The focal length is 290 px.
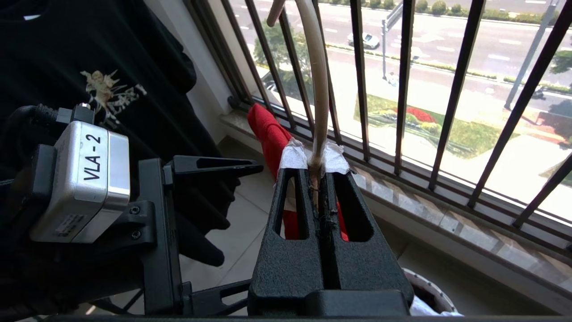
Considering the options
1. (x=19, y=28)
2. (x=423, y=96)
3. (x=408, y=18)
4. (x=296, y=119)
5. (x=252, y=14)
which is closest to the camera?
(x=19, y=28)

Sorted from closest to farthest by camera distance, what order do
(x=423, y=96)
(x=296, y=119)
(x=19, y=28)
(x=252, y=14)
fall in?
1. (x=19, y=28)
2. (x=423, y=96)
3. (x=252, y=14)
4. (x=296, y=119)

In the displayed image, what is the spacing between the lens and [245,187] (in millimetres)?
1596

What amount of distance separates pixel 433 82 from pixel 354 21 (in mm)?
245

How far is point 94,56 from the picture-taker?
57.6 centimetres

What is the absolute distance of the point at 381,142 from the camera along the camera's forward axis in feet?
3.435

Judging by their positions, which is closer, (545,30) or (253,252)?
(545,30)

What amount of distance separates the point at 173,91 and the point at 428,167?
81.6cm

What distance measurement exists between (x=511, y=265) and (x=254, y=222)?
101.8 cm

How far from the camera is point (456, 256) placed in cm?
105.6

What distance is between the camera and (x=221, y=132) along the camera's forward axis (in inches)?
64.41

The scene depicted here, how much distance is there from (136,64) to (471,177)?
3.140 ft

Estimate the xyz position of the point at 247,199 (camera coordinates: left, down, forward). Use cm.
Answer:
(21.8, 20.1, 154.4)

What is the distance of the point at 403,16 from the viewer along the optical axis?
61.5cm

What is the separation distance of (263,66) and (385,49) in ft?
2.014

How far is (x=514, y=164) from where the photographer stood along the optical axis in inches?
28.75

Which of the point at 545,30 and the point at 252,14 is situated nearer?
the point at 545,30

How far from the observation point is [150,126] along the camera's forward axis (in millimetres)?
704

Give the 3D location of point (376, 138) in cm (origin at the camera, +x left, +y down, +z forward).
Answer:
(-31.6, -8.1, 105.1)

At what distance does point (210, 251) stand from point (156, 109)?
418 millimetres

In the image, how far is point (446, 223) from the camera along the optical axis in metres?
0.913

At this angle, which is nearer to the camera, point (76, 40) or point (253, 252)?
point (76, 40)

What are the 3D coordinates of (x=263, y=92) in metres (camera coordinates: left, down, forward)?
(0.119, -0.323, 1.360)
